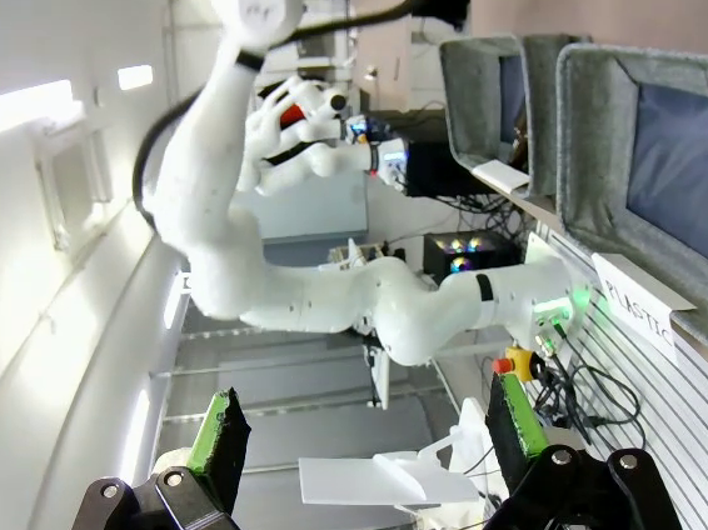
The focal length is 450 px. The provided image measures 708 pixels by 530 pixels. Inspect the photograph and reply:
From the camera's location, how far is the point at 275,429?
11.151 feet

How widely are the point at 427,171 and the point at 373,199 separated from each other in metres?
3.594

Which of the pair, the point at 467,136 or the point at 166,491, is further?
the point at 467,136

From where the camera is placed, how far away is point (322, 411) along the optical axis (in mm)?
3576

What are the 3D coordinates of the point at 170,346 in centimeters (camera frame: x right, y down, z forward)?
(-165.3, 72.8, 383.3)

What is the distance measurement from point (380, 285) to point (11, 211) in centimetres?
194.4

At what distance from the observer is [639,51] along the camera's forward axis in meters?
0.306

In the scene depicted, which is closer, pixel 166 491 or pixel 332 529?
pixel 166 491

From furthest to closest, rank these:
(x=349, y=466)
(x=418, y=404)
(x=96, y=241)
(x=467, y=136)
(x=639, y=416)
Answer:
(x=418, y=404) > (x=96, y=241) > (x=349, y=466) > (x=467, y=136) > (x=639, y=416)

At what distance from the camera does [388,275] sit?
787mm

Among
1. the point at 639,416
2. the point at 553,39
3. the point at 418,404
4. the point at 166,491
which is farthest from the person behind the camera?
the point at 418,404

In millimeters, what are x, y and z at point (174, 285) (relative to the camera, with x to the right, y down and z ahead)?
(-1802, 196, 4331)

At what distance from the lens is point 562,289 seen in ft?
2.664

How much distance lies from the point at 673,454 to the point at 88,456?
2.580m

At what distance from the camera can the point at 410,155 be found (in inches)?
69.15

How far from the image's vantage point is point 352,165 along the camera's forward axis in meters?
1.808

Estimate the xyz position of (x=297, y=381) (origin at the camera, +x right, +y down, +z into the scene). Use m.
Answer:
(-0.495, 1.012, 3.840)

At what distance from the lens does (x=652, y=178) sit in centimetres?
42.7

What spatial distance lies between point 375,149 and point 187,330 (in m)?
3.141

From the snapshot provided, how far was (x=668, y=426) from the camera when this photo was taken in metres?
0.558

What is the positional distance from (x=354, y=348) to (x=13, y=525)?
3.308m

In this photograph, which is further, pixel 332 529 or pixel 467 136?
pixel 332 529

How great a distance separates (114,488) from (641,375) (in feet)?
2.519
